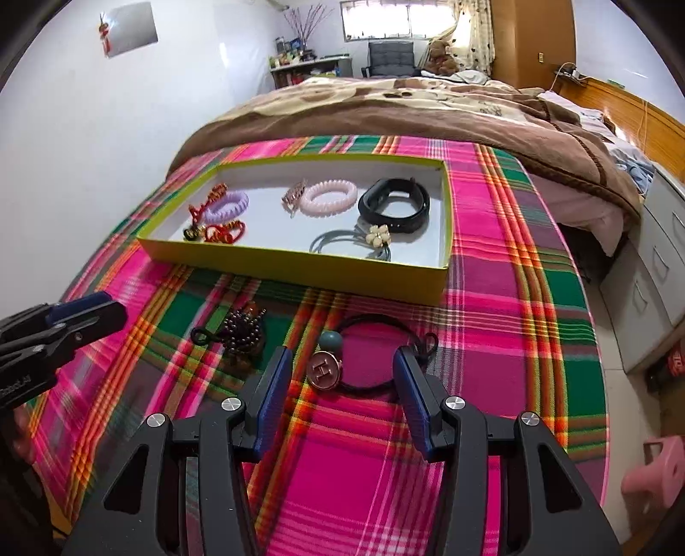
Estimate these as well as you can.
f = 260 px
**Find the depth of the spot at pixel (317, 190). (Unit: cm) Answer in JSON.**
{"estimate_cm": 24.8}

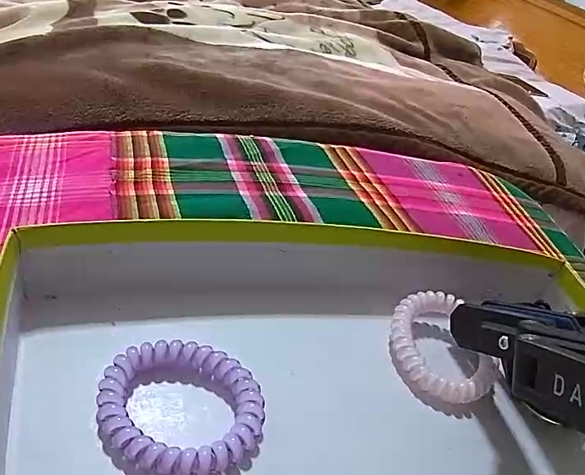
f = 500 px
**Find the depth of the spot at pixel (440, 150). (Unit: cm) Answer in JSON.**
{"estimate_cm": 73.9}

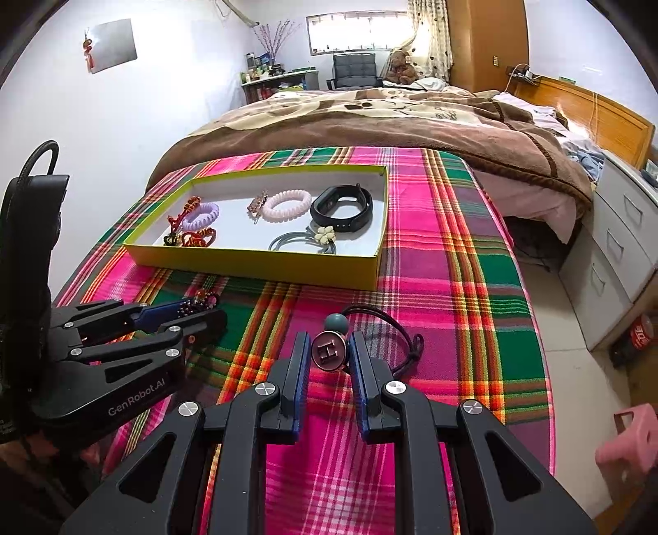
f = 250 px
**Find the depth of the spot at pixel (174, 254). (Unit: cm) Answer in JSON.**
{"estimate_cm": 20.3}

